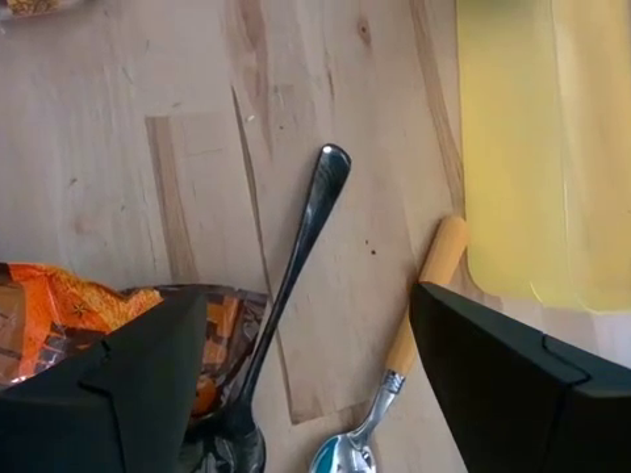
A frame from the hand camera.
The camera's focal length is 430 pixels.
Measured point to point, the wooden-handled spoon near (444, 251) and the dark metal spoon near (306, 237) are 82 mm apart.
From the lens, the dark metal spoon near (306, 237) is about 214 mm away.
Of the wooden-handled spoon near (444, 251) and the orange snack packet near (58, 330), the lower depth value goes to the orange snack packet.
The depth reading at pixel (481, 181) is 253 mm.
